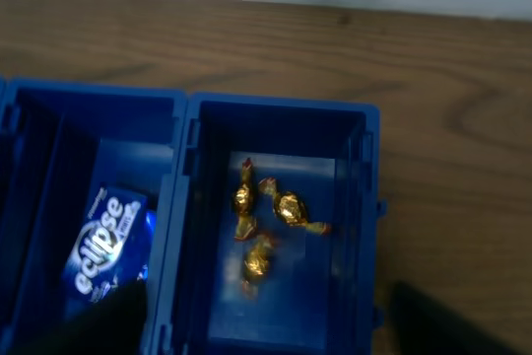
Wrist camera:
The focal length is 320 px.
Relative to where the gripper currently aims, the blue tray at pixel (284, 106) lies 4mm to the right and 27mm up.
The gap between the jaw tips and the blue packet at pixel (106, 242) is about 151mm.
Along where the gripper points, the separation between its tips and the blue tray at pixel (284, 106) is 97mm.
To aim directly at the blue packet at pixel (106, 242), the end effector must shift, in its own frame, down.
